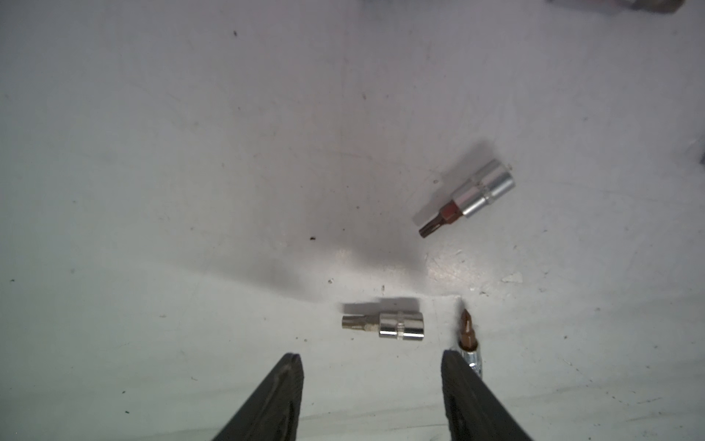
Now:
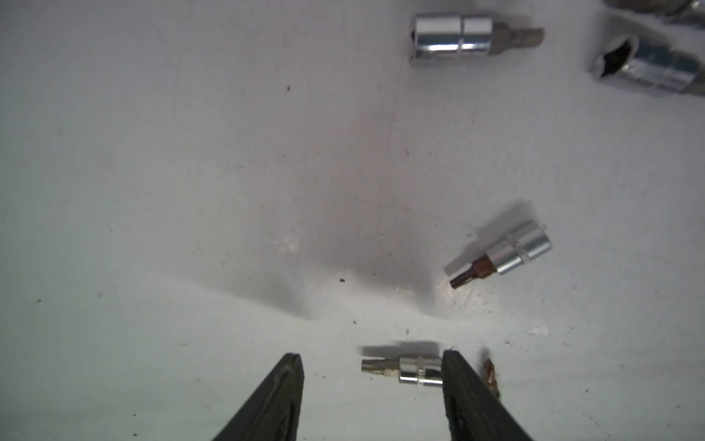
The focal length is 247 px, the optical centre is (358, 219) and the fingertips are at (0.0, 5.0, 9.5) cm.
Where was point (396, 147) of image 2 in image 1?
[352, 92]
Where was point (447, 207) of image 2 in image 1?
[409, 153]
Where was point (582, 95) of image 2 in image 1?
[537, 20]
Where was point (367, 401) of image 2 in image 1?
[351, 361]
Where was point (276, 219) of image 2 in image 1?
[239, 178]
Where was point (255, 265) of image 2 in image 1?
[223, 229]
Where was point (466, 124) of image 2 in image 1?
[421, 60]
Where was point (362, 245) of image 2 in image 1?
[328, 199]
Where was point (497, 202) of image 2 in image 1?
[460, 144]
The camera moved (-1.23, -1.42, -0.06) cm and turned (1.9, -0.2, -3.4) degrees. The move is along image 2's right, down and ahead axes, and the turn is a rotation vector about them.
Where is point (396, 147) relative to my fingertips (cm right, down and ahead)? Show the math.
In image 1: (352, 92)
Lens distortion: small
With the camera's turn undone = (352, 92) rotated by (-1.9, 0.2, 3.4) degrees = (360, 102)
Shift in y = 102 − 147 = -45 px
Pixels from centre = 102 − 219 = -117 px
Depth = (focal length × move down − pixels from centre × move ahead) / shift = (247 × (-1.42) − (-117) × (-0.06)) / (-45) = (-350.74 − 7.02) / (-45) = -357.76 / (-45) = 8.0 cm
Right of the camera = (x − centre x) × depth / focal length = (396 − 358) × 8.0 / 247 = 1.2 cm
Down from the camera = (y − centre y) × depth / focal length = (147 − 219) × 8.0 / 247 = -2.3 cm
From the fingertips = (right, down, depth) − fingertips = (1.2, -2.3, 8.0) − (0.0, 5.0, 9.5) = (1.2, -7.3, -1.5) cm
Between the fingers? no
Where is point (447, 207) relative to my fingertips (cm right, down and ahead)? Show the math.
In image 1: (409, 153)
Lens distortion: small
With the camera's turn undone = (409, 153) rotated by (-1.9, 0.2, 3.4) degrees = (413, 165)
Shift in y = 165 − 207 = -42 px
Pixels from centre = 165 − 219 = -54 px
Depth = (focal length × move down − pixels from centre × move ahead) / shift = (247 × (-1.42) − (-54) × (-0.06)) / (-42) = (-350.74 − 3.24) / (-42) = -353.98 / (-42) = 8.4 cm
Right of the camera = (x − centre x) × depth / focal length = (447 − 358) × 8.4 / 247 = 3.0 cm
Down from the camera = (y − centre y) × depth / focal length = (207 − 219) × 8.4 / 247 = -0.4 cm
From the fingertips = (right, down, depth) − fingertips = (3.0, -0.4, 8.4) − (0.0, 5.0, 9.5) = (3.0, -5.4, -1.1) cm
Between the fingers? no
